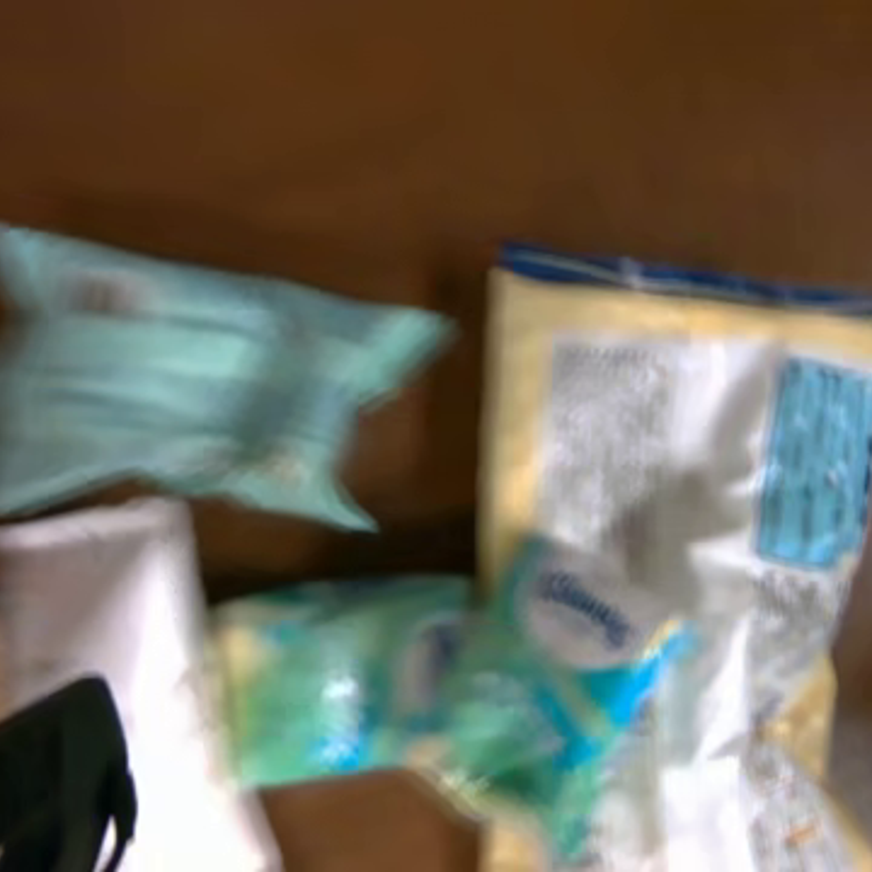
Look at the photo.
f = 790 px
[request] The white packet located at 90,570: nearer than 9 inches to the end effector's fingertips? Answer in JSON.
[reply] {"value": true}
